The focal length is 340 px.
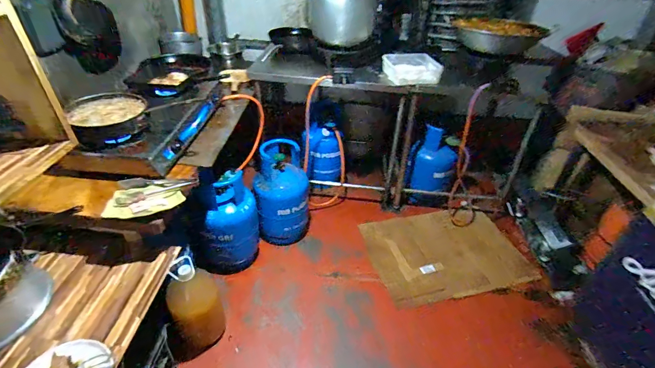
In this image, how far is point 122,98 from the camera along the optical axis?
122.5 centimetres

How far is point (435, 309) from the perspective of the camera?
5.224 ft

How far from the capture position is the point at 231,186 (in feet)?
5.200

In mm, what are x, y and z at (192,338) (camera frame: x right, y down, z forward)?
(-556, 635, 1391)

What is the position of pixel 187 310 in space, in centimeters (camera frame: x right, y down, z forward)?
(-58.6, 53.2, 141.8)

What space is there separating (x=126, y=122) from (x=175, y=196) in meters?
0.335

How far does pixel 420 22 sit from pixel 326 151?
98.4 cm

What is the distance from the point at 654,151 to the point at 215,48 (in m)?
2.149

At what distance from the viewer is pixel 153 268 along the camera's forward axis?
103.5 centimetres

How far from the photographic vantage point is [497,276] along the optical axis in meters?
1.831

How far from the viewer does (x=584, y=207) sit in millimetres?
1635

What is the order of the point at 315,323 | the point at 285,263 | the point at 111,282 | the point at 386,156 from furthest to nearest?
1. the point at 386,156
2. the point at 285,263
3. the point at 315,323
4. the point at 111,282

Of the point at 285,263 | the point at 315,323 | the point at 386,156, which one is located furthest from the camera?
the point at 386,156

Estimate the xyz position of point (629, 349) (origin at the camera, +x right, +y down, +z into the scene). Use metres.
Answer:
(1.174, 0.645, 1.316)

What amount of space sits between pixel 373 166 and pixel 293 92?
0.704 metres

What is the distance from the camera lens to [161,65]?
5.686ft

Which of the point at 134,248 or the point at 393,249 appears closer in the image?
the point at 134,248

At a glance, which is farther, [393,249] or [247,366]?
[393,249]

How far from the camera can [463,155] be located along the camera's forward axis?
6.281 ft

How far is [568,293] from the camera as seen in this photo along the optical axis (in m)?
1.725

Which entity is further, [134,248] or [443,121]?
[443,121]

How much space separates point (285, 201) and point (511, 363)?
4.181ft

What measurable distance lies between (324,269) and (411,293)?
464mm
